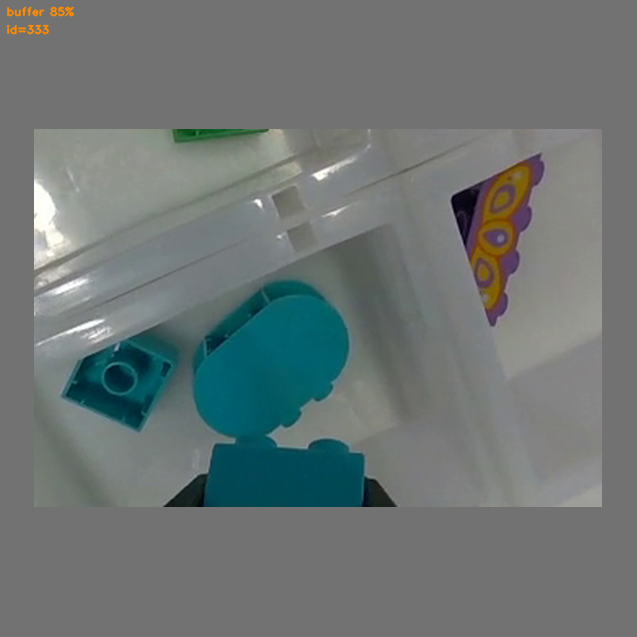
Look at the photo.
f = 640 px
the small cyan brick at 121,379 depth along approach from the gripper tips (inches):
3.1
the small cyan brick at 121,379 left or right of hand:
left
